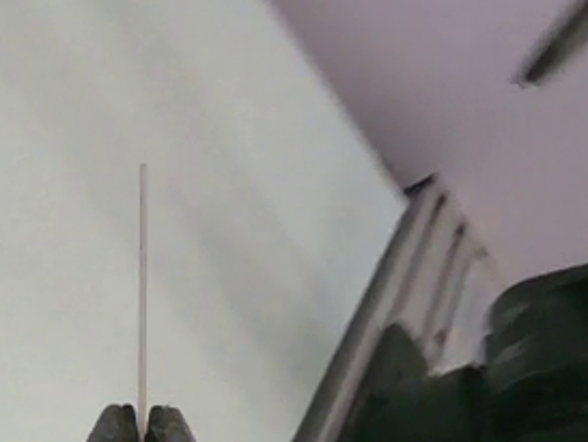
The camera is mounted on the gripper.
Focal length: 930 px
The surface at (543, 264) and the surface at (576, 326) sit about 36.5 cm from each other.
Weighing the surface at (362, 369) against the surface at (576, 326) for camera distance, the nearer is the surface at (576, 326).
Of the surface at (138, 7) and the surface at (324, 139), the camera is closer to the surface at (138, 7).
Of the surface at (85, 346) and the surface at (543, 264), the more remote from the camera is the surface at (543, 264).
